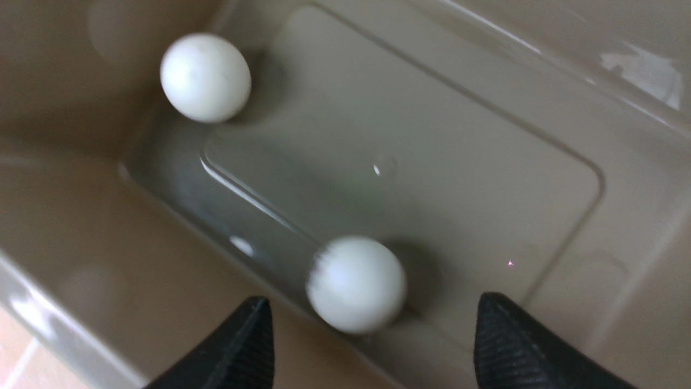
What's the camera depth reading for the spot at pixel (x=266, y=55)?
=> 24.9 centimeters
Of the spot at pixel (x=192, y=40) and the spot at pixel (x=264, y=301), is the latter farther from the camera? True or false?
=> false
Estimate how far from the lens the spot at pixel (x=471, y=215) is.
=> 22.2 centimeters
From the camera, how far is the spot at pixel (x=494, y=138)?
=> 22.3 centimeters
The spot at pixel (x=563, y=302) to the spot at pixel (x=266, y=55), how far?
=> 18.3 centimeters
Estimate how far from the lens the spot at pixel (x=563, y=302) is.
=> 21.1 centimeters
